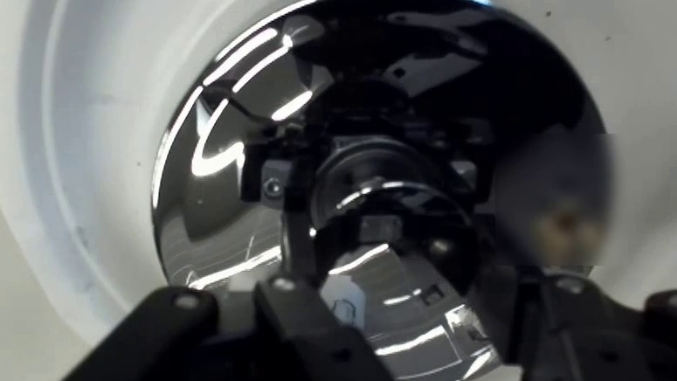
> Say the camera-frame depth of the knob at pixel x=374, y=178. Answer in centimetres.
about 17 centimetres
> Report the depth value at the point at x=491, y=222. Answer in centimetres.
about 16 centimetres
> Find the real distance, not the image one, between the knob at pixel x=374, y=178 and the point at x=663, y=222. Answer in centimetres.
about 10 centimetres
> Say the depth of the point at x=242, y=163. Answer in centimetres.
about 17 centimetres
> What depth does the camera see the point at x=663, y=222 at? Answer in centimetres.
about 21 centimetres
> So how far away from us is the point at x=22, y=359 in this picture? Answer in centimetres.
about 22 centimetres
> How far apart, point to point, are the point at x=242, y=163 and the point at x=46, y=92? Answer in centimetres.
about 6 centimetres
